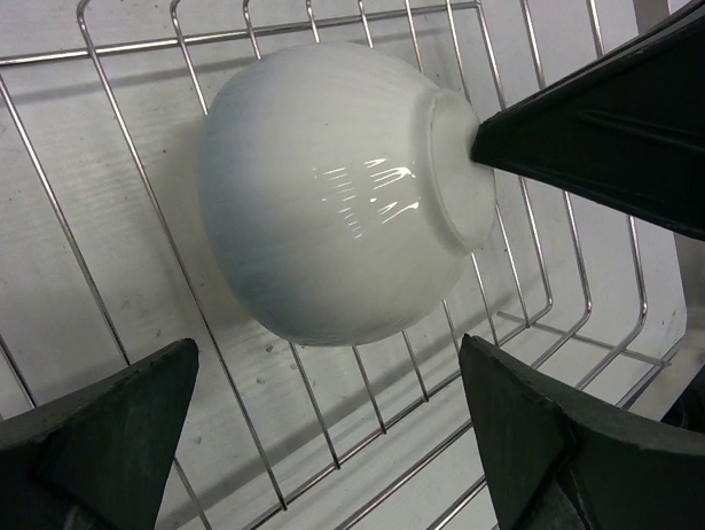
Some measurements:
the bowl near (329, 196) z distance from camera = 123 millimetres
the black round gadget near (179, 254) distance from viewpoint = No black round gadget in this image
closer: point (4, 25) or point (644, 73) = Point (644, 73)
